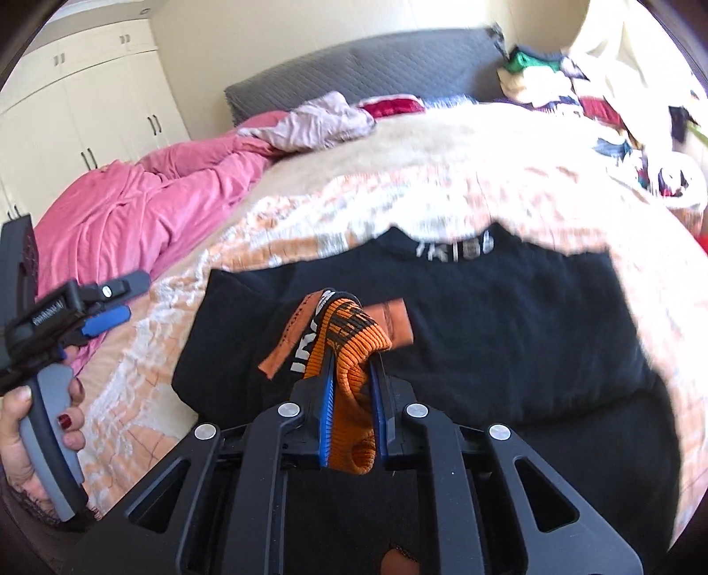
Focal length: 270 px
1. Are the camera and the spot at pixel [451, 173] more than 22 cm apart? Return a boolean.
True
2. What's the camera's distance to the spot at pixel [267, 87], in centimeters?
161.7
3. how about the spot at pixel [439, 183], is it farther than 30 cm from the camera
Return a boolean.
True
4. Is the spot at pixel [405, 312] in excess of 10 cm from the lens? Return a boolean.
True
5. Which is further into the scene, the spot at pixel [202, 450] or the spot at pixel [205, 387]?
spot at pixel [205, 387]
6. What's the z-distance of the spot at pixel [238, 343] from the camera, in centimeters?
23.1
